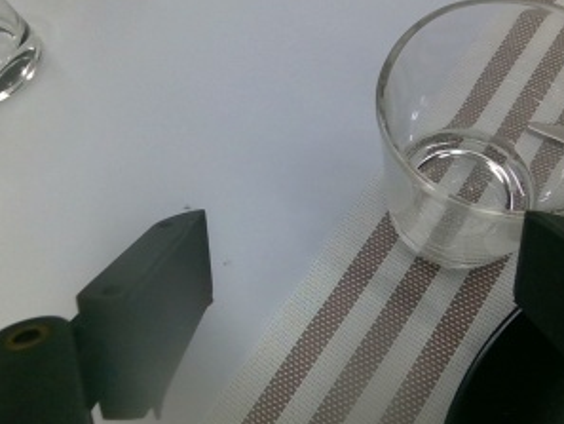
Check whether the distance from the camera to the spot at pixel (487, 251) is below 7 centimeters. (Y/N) N
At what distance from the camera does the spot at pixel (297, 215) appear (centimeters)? 20.2 centimeters
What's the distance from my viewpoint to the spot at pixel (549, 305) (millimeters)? 79 millimeters
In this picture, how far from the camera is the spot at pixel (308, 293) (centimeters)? 18.8 centimeters
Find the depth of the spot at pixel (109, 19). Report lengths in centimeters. 27.4 centimeters
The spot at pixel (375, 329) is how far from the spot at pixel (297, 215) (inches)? 2.5 inches
